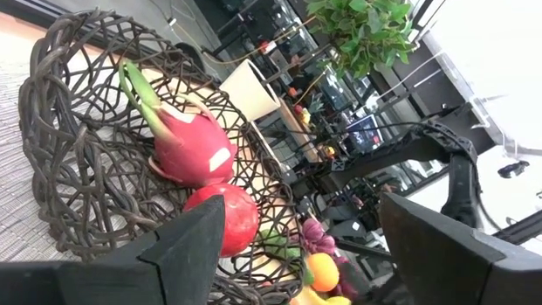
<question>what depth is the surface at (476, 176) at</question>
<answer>Looks like 50.0 centimetres.</answer>
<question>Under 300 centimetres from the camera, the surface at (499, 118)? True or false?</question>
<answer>false</answer>
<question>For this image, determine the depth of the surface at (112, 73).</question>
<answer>Close to 29.9 centimetres.</answer>
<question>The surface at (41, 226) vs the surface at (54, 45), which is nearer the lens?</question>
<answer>The surface at (54, 45) sits closer.</answer>
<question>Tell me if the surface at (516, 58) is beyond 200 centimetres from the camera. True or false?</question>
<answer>true</answer>
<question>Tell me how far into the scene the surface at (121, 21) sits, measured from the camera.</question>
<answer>I'd say 25.9 centimetres.</answer>
